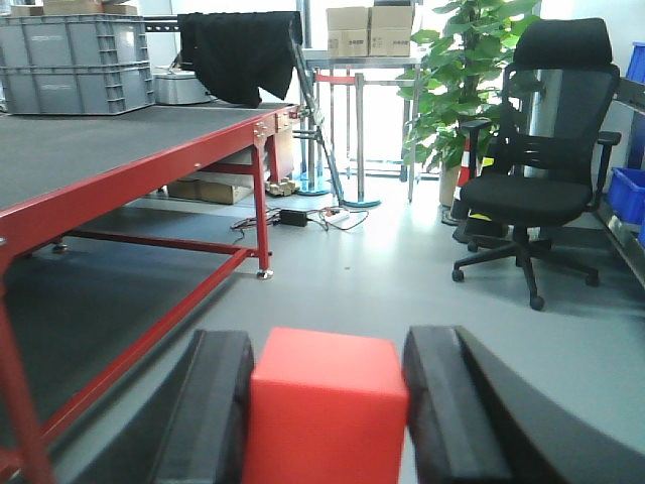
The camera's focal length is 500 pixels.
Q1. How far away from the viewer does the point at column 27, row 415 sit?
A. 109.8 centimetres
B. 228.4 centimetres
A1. A. 109.8 centimetres

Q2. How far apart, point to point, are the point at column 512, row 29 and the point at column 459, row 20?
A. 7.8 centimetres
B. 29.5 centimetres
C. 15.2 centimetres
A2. B. 29.5 centimetres

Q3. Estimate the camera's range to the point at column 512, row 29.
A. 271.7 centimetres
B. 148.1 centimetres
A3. A. 271.7 centimetres

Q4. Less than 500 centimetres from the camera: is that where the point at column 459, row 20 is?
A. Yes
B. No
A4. A. Yes

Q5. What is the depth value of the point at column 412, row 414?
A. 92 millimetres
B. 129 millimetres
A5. A. 92 millimetres

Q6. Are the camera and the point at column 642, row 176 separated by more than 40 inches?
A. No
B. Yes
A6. B. Yes

